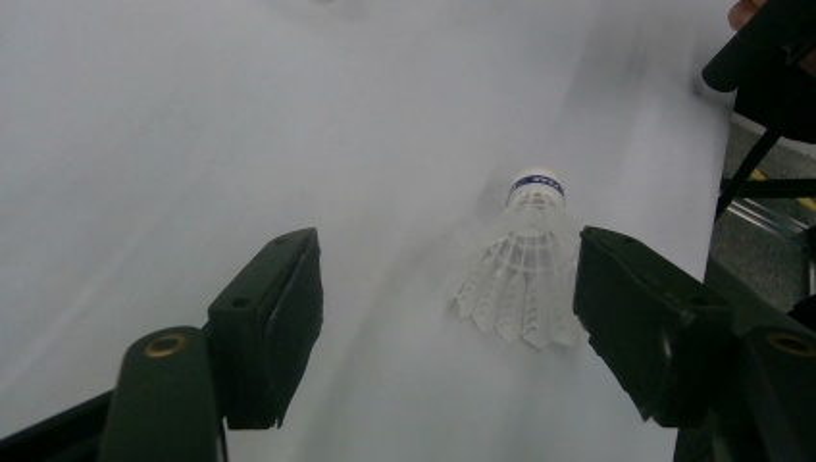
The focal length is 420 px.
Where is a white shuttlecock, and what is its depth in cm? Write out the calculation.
Location: (516, 289)
Edge pixels: (512, 186), (518, 338)
Size in the image = √((518 − 512)² + (338 − 186)²) = 152 px
Real size ≈ 6.9 cm
Depth = focal length × real size ÷ size in the image = 420 × 6.9 ÷ 152 = 19.1 cm
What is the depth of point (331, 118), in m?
0.22
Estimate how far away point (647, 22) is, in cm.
31.3
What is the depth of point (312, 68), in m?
0.23
